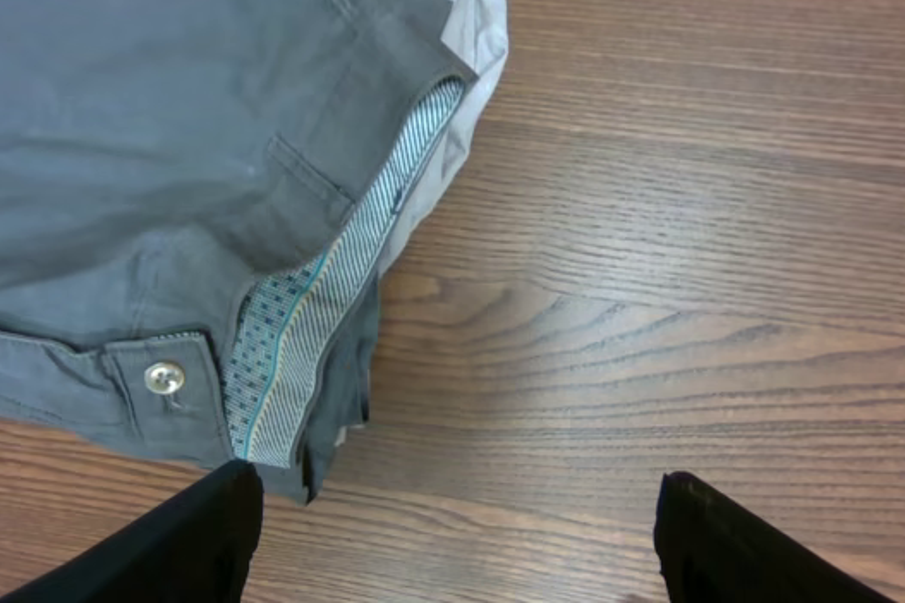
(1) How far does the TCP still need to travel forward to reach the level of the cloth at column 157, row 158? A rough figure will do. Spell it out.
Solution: Seventeen centimetres
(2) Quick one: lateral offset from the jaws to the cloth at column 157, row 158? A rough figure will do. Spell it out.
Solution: Left by thirteen centimetres
